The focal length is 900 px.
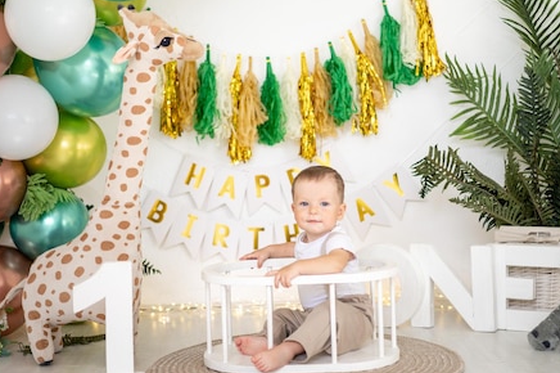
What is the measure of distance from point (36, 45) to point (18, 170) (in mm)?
447

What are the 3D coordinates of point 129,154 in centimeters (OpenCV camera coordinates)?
(-44, -9, 261)

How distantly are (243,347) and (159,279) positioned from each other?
1227 millimetres

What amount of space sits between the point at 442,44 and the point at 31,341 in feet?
6.40

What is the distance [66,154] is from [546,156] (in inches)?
64.8

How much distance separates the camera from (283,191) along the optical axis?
354 cm

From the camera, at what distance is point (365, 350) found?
8.09 ft

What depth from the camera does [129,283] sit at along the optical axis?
2.33 m

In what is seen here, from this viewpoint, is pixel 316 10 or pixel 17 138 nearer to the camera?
pixel 17 138

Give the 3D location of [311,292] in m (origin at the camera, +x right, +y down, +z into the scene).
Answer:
(0.09, 0.30, 2.57)

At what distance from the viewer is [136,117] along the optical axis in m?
2.61

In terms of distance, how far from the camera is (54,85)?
2793 mm

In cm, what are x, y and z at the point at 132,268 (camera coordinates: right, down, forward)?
(-41, 23, 249)

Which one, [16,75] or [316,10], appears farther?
[316,10]

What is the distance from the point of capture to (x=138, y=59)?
2.61 m

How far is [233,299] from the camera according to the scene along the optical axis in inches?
141

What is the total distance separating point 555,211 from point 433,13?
972mm

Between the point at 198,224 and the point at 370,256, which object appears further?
the point at 198,224

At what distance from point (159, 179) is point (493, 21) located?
147 cm

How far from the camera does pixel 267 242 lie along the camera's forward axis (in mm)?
3545

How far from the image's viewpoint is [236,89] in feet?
11.4
